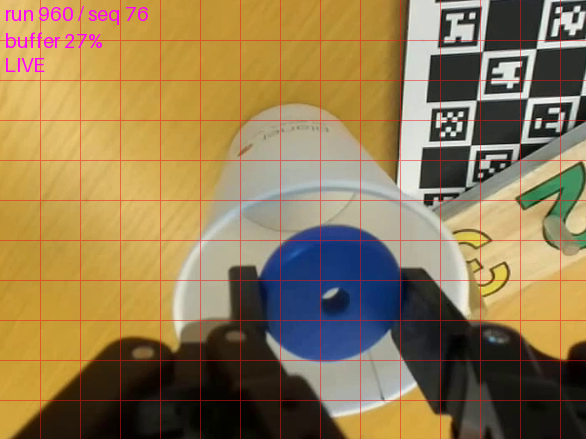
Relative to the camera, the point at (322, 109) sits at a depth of 271 millimetres.
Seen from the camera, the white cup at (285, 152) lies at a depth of 200 millimetres.
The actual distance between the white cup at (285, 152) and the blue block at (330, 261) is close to 53 millimetres.
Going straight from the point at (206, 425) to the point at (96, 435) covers 30 millimetres.
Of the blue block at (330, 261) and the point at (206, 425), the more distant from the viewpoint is the blue block at (330, 261).
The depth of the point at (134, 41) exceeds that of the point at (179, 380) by 135 millimetres.
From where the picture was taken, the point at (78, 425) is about 94 millimetres away.
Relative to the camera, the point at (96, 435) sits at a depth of 92 millimetres.
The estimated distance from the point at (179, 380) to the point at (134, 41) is 176 millimetres.
